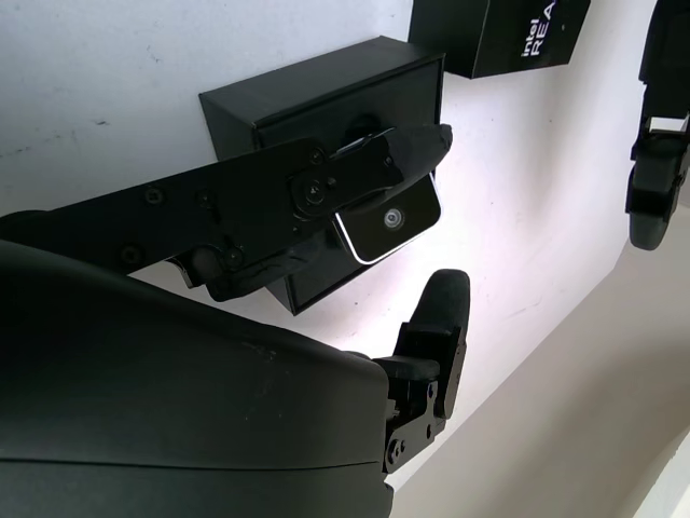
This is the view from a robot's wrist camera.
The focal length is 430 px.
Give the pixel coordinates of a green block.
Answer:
I don't see a green block.
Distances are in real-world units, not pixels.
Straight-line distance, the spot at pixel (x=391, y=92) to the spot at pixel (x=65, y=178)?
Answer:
Roughly 11.4 cm in a straight line.
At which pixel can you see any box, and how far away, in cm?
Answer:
(x=323, y=97), 13.9 cm
